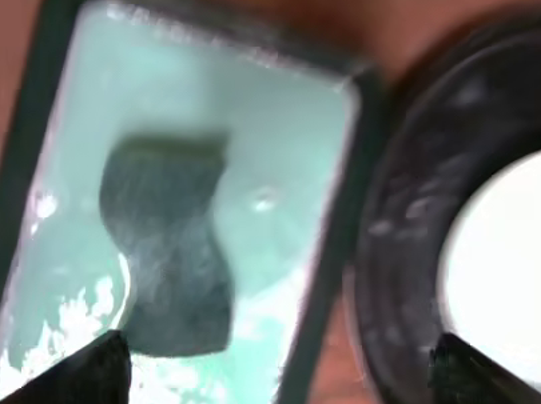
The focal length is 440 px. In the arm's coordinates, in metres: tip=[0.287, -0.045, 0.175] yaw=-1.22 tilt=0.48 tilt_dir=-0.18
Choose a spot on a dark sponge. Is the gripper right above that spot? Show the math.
Dark sponge: pixel (168, 247)
Spot straight below the gripper: (204, 245)
Gap right in the image ≈ -0.022 m
Gap up in the image ≈ -0.001 m
Image right, in the arm's axes = (cos(yaw), sin(yaw)) = (cos(-1.22), sin(-1.22)) = (0.344, -0.939)
Image up, in the arm's axes = (-sin(yaw), cos(yaw)) = (0.939, 0.344)
Move = gap right · image right + gap up · image up = -0.022 · (0.344, -0.939) + (-0.001) · (0.939, 0.344) = (-0.009, 0.020) m
Goal = tip + move = (0.287, -0.045) + (-0.009, 0.020) = (0.278, -0.025) m
Length of the move = √((-0.009)² + 0.020²) = 0.022 m
Lined up (within 0.02 m)? 0.022 ≥ 0.02, so no
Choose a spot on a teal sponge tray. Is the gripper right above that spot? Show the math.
Teal sponge tray: pixel (66, 122)
Spot straight below the gripper: (204, 245)
Gap right in the image ≈ -0.078 m
Gap up in the image ≈ 0.071 m
Image right, in the arm's axes = (cos(yaw), sin(yaw)) = (cos(-1.22), sin(-1.22)) = (0.344, -0.939)
Image up, in the arm's axes = (-sin(yaw), cos(yaw)) = (0.939, 0.344)
Move = gap right · image right + gap up · image up = -0.078 · (0.344, -0.939) + 0.071 · (0.939, 0.344) = (0.040, 0.098) m
Goal = tip + move = (0.287, -0.045) + (0.040, 0.098) = (0.327, 0.053) m
Length of the move = √(0.040² + 0.098²) = 0.106 m
Lined up (within 0.02 m)? 0.106 ≥ 0.02, so no
